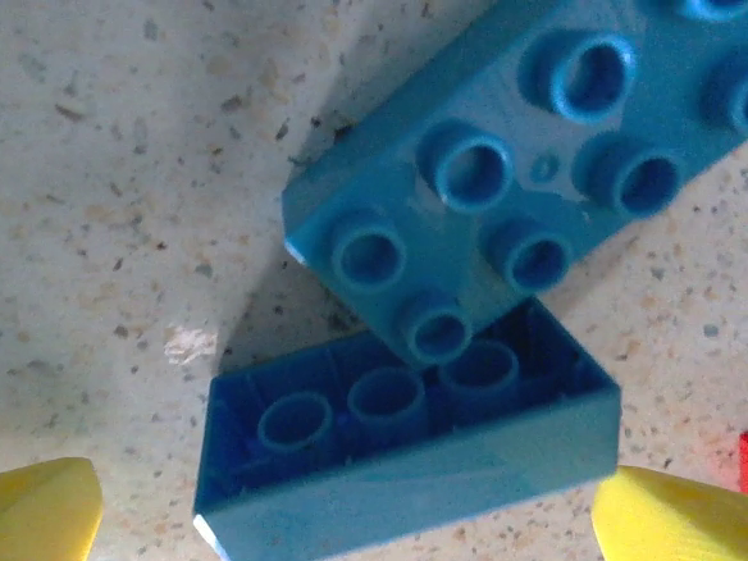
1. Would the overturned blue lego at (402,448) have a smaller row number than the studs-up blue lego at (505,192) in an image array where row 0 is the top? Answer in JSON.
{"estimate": "no"}
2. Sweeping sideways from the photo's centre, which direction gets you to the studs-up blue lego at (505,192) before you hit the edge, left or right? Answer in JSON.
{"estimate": "right"}
